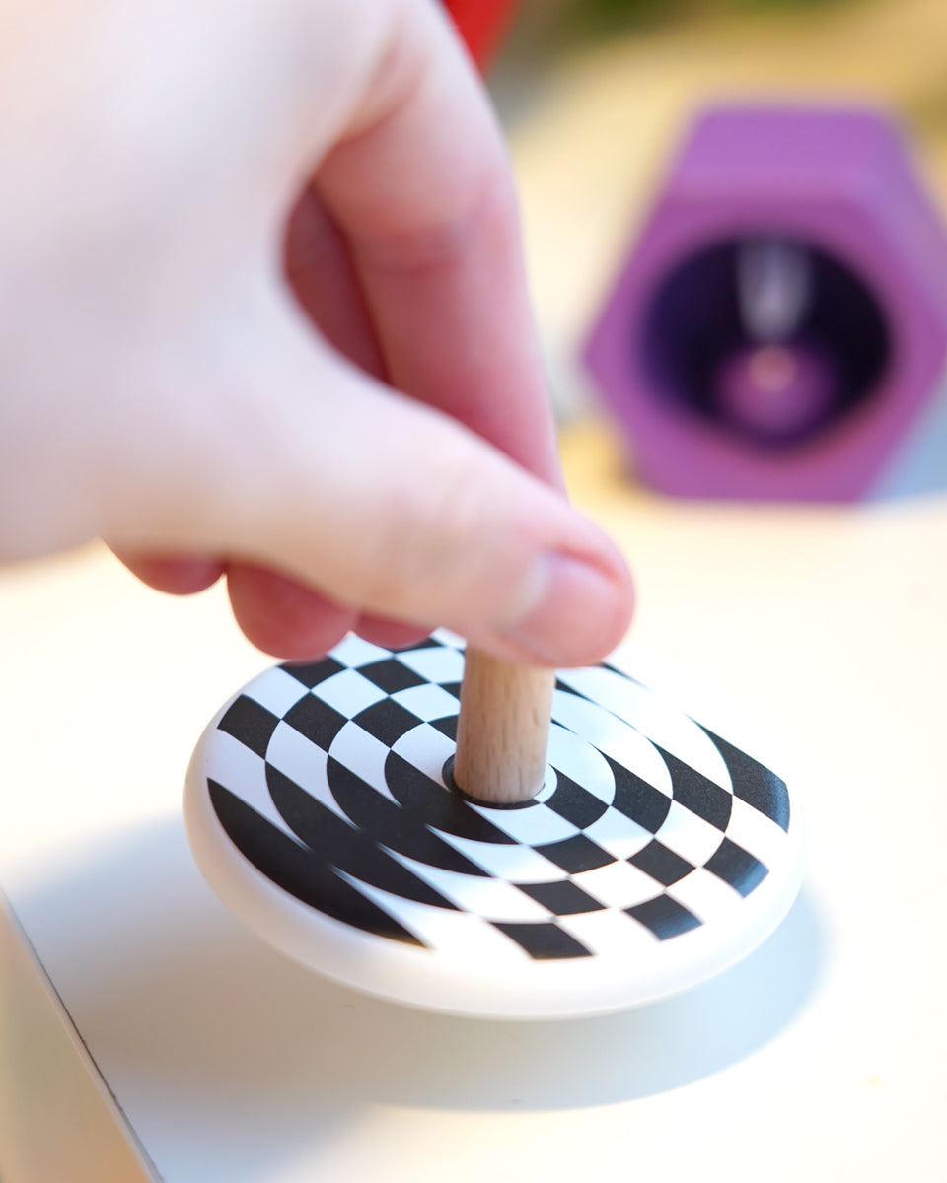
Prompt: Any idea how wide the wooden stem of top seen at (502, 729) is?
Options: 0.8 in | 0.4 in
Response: 0.4 in

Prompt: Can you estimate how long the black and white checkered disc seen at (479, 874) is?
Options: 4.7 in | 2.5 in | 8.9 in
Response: 2.5 in

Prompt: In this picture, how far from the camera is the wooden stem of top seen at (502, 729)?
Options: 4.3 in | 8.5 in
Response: 8.5 in

